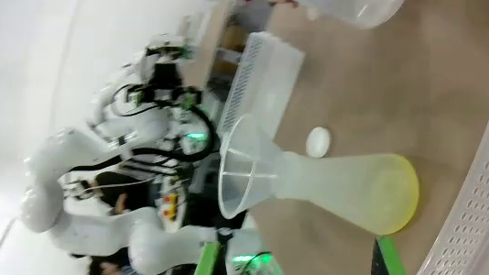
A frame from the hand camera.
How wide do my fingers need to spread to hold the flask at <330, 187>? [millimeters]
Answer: 72 mm.
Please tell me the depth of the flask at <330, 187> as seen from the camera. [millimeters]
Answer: 332 mm.
